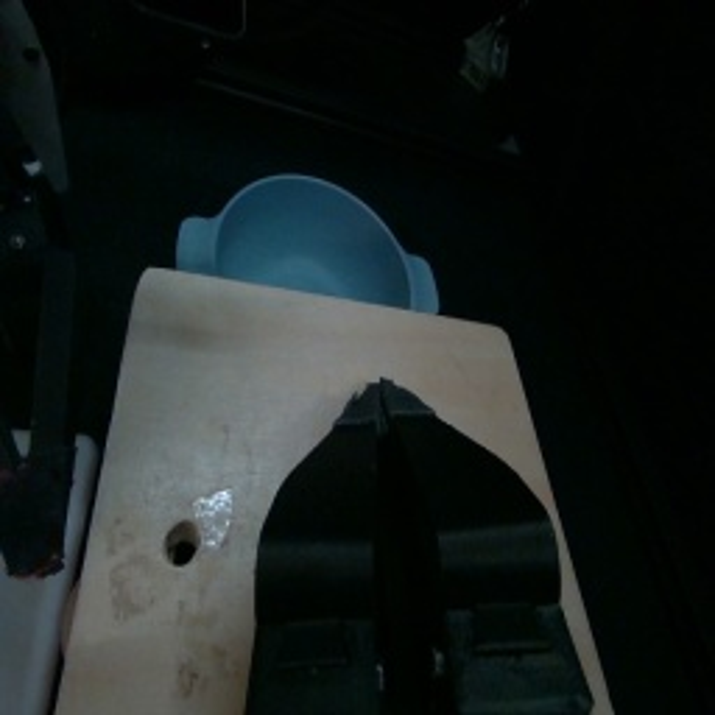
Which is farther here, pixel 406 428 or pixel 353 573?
pixel 406 428

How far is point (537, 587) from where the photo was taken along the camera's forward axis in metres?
0.071

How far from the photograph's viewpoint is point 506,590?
7.1 centimetres

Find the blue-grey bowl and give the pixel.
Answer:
[303,238]

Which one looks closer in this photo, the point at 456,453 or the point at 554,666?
the point at 554,666

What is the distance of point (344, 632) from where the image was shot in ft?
0.232

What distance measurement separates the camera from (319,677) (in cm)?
6.7

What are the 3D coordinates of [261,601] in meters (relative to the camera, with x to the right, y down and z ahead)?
(-0.016, 0.030, 0.071)

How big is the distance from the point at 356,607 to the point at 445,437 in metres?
0.042

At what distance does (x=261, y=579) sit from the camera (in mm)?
71

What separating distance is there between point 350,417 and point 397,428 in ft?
0.042

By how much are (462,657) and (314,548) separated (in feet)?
0.088

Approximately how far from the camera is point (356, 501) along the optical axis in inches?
3.25

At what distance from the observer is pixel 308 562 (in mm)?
72

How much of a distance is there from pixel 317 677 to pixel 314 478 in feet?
0.095

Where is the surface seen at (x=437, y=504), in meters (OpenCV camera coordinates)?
(0.015, 0.021, 0.082)

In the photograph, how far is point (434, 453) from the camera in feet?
0.318
